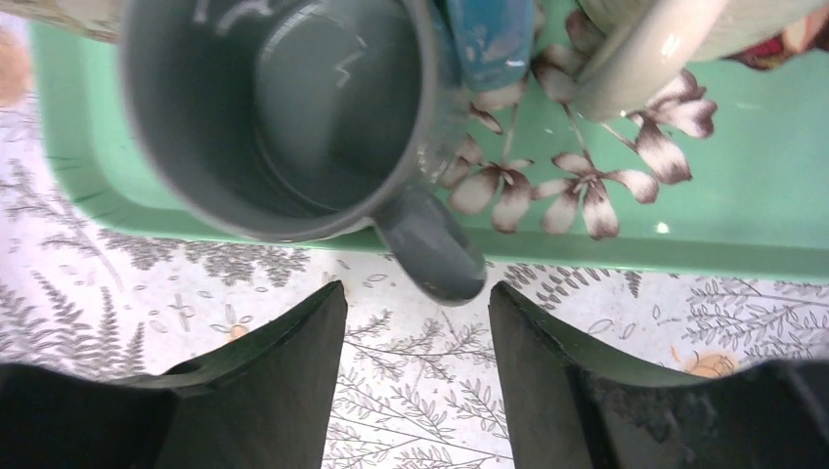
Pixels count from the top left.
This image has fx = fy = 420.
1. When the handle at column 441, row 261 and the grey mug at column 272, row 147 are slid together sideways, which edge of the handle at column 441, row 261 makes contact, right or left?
left
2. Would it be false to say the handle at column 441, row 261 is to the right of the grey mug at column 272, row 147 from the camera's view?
no
